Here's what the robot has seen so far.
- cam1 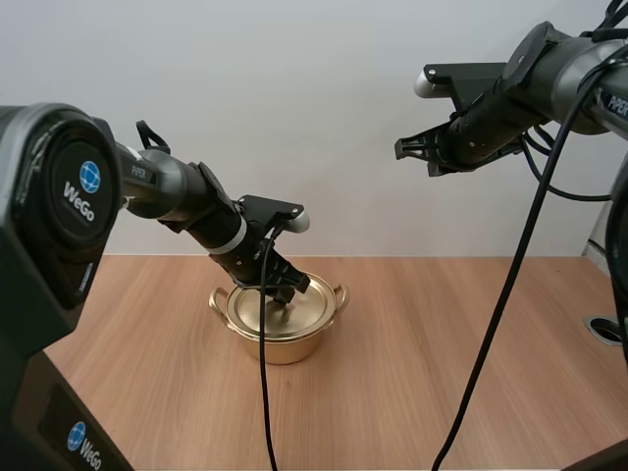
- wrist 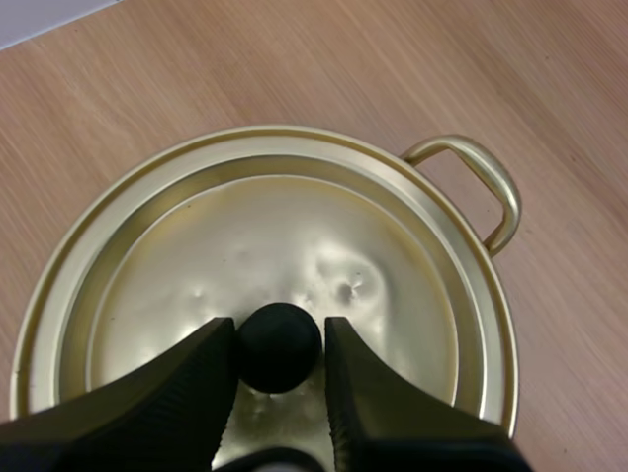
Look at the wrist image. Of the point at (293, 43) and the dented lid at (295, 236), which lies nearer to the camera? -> the dented lid at (295, 236)
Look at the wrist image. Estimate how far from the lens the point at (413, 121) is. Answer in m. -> roughly 0.248 meters
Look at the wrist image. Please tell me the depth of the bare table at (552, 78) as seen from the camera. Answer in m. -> roughly 0.269 meters
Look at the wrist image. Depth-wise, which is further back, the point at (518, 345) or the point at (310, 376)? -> the point at (518, 345)
